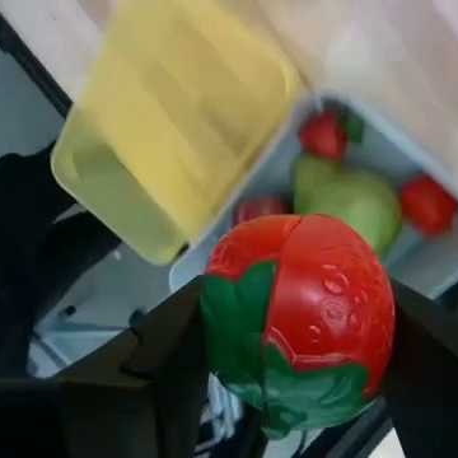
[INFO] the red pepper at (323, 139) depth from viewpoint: 29.0 cm
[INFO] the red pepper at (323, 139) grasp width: 2.9 cm
